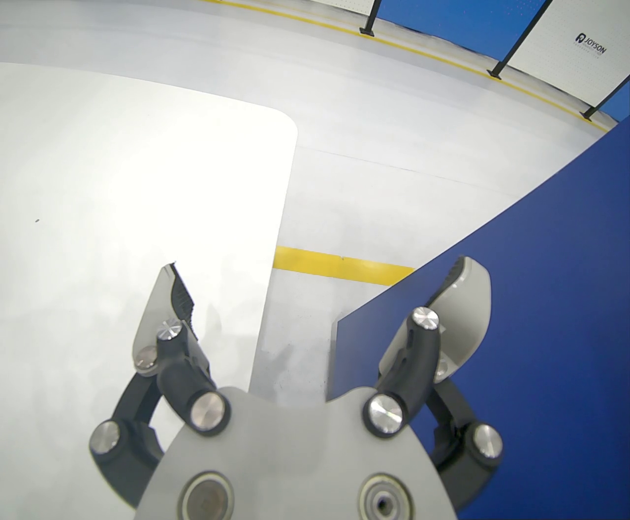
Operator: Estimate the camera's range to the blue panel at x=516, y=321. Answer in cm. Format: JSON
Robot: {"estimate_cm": 19.1}
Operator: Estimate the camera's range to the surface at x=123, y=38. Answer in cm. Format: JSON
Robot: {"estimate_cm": 137.8}
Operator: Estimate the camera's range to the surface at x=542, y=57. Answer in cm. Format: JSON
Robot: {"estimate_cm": 199.4}
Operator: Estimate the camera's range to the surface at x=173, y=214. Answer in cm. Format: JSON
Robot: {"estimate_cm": 23.9}
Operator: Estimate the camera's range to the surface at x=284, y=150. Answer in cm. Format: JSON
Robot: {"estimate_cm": 31.3}
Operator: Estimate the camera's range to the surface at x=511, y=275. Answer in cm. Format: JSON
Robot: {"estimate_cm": 20.8}
